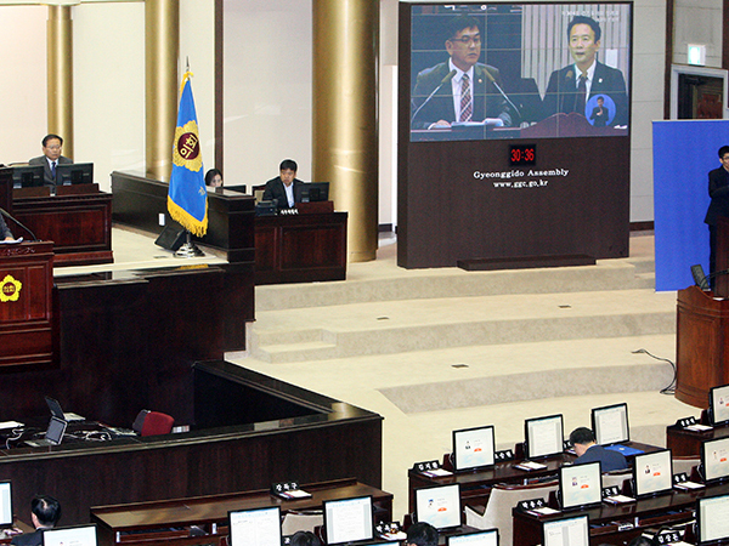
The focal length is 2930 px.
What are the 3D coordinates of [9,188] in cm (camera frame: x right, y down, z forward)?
(-278, -66, 2292)

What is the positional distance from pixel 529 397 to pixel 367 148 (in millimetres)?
5825

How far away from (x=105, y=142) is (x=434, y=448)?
1360 cm

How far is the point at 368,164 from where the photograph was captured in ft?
90.1

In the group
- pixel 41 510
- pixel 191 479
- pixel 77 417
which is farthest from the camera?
pixel 77 417

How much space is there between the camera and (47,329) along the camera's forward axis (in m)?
21.1

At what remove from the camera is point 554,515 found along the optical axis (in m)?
14.5

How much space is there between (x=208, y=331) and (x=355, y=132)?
5046 mm

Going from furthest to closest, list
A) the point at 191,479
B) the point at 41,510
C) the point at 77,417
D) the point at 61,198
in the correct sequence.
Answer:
the point at 61,198 → the point at 77,417 → the point at 191,479 → the point at 41,510

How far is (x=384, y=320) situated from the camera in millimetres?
24099

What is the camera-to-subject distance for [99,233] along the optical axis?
971 inches

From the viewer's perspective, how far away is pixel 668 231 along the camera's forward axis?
25.7 metres

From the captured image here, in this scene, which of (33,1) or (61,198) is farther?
(33,1)

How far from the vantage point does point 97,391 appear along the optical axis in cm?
2166

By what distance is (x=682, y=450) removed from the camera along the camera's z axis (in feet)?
60.5

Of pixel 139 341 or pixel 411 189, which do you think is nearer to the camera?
pixel 139 341

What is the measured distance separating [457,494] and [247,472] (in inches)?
121

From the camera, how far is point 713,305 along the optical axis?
21.0 meters

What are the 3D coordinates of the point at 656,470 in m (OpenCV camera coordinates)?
(1.54, 1.04, 15.51)

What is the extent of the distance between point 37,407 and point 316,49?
716 centimetres

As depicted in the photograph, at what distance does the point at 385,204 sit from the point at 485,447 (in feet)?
53.9

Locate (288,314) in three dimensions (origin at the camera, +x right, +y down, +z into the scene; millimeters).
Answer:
(-634, 350, 24462)

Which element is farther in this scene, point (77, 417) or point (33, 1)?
point (33, 1)
